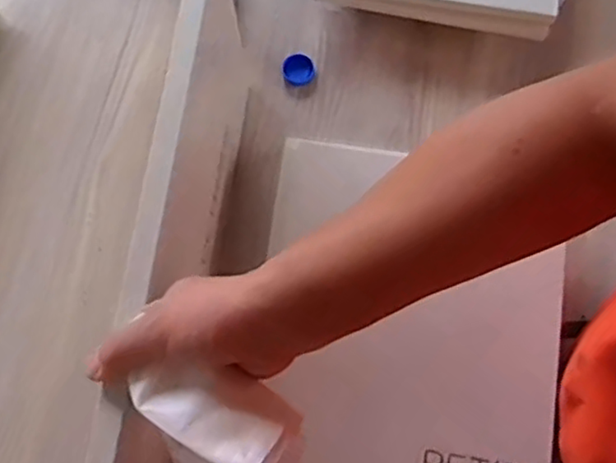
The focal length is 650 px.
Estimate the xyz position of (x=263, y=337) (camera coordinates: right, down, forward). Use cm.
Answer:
(-2.7, 6.3, 39.4)

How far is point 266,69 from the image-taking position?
79.5 cm

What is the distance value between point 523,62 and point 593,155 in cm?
51.0

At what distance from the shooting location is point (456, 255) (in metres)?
0.39

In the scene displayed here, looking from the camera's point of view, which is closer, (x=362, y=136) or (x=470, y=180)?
(x=470, y=180)

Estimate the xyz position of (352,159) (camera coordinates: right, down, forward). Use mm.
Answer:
(47, -77, 694)

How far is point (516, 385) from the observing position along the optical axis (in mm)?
832

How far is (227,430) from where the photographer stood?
1.341ft

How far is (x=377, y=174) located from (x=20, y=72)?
46.8cm

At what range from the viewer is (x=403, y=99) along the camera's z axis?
2.618 ft

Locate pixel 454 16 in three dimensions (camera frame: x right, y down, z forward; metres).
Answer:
(0.175, -0.256, 0.773)

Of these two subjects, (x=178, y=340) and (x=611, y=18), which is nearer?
(x=178, y=340)

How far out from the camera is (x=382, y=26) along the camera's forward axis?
813 millimetres

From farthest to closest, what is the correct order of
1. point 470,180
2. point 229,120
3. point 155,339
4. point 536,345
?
point 536,345
point 229,120
point 155,339
point 470,180

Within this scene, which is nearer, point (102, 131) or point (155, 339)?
point (155, 339)

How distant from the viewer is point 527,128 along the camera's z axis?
0.35m

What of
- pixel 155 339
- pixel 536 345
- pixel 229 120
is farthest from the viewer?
pixel 536 345

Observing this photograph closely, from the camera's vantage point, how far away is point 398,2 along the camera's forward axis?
76.7 centimetres

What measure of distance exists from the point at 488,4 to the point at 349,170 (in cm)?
26.6

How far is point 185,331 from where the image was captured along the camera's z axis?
1.296 feet

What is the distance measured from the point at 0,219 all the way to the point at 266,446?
0.50 m

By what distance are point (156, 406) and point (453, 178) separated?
228 millimetres

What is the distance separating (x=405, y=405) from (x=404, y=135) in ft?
1.07
